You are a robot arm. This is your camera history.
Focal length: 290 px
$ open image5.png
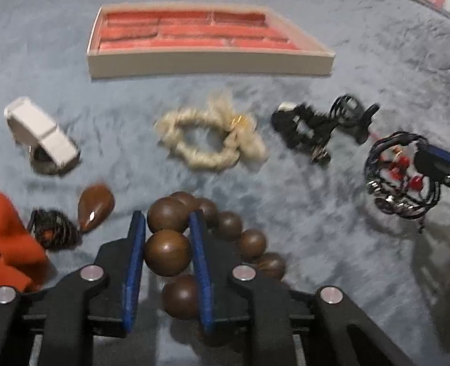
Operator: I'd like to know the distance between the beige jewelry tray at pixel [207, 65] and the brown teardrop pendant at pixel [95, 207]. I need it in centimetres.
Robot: 22.0 cm
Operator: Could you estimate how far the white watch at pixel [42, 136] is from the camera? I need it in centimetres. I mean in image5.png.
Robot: 18.9 cm
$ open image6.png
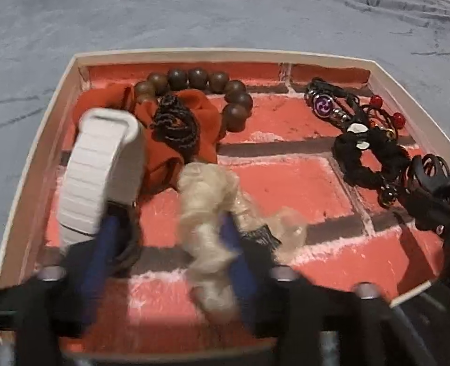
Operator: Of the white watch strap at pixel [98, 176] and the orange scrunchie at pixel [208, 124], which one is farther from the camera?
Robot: the orange scrunchie
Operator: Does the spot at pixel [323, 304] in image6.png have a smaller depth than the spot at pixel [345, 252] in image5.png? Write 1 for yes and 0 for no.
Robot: 1
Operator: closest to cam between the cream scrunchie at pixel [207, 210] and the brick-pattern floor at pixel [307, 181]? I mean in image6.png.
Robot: the cream scrunchie
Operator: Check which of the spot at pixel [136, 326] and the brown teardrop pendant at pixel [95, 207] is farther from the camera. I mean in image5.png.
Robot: the brown teardrop pendant at pixel [95, 207]
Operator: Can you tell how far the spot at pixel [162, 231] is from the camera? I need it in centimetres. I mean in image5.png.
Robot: 11.1 cm
